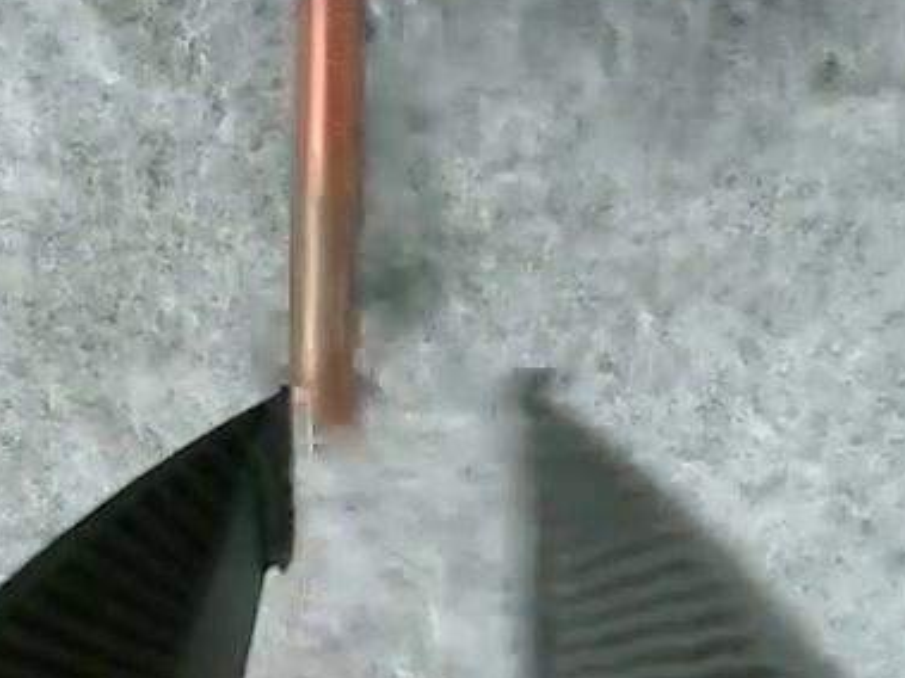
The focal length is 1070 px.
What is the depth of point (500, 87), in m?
0.162
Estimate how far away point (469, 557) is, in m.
0.209
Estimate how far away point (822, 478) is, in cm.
20.5
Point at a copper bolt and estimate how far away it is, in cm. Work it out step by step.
Location: (330, 51)
Opposite edges: (292, 200), (361, 202)
Apparent size = sqrt((361 - 292)^2 + (202 - 200)^2) = 69 px
True size ≈ 1.1 cm
Distance from the camera = focal length * true size / apparent size = 1070 * 1.1 / 69 = 17.1 cm
